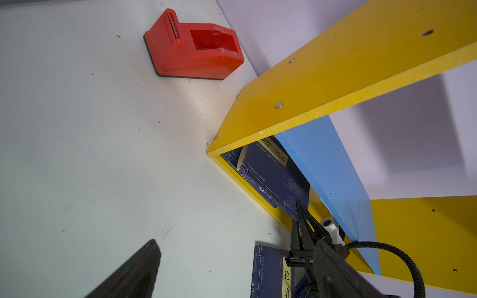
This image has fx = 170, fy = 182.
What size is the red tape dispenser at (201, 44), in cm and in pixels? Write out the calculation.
Real span ≈ 16.0 cm
Opposite edges: (144, 41), (239, 46)
Apparent span = sqrt((239 - 144)^2 + (46 - 41)^2) = 95 px
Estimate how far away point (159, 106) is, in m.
0.255
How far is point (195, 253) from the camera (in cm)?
24.5
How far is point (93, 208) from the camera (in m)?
0.179
